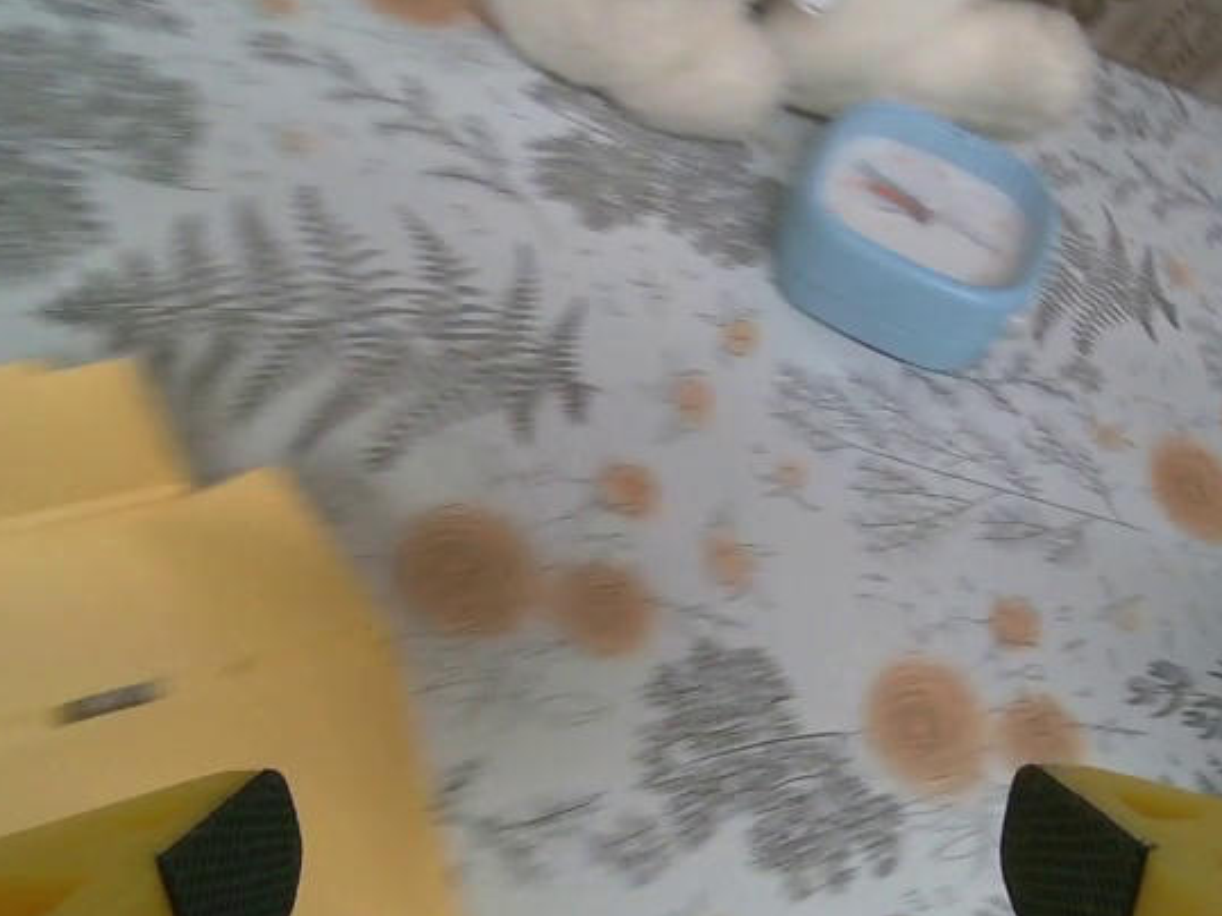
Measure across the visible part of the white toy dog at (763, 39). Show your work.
Actual span ~ 21.4 cm
Edges: (511, 39), (1084, 39)
Span in pixels = 1084 - 511 = 573 px
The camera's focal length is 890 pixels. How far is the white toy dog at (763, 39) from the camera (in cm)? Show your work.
Distance = focal length * actual span / span in pixels = 890 * 21.4 / 573 = 33.2 cm
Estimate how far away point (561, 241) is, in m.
0.309
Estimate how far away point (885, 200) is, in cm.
32.0
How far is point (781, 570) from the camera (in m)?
0.278
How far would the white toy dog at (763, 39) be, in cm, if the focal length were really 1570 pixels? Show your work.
Distance = focal length * actual span / span in pixels = 1570 * 21.4 / 573 = 58.6 cm
